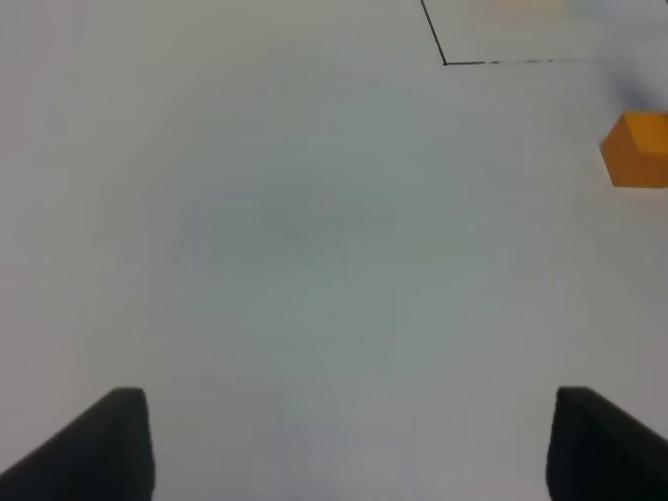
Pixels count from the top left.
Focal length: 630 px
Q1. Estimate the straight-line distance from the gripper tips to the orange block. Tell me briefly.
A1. approx 385 millimeters

